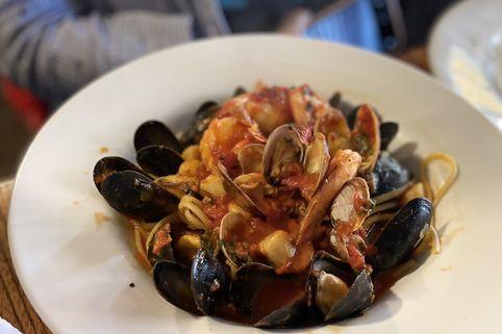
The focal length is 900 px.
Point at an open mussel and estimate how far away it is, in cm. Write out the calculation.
Pixel: (137, 196)
Edge pixels: (102, 182), (174, 210)
Size in pixels = sqrt((174 - 102)^2 + (210 - 182)^2) = 77 px
True size ≈ 4.6 cm
Depth = focal length * true size / size in pixels = 900 * 4.6 / 77 = 53.8 cm
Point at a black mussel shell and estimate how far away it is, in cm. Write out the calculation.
Pixel: (271, 298)
Edge pixels: (234, 281), (317, 318)
Size in pixels = sqrt((317 - 234)^2 + (318 - 281)^2) = 91 px
True size ≈ 5.0 cm
Depth = focal length * true size / size in pixels = 900 * 5.0 / 91 = 49.5 cm
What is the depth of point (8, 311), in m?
0.51
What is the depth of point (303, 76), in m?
0.66
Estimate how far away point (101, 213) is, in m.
0.53
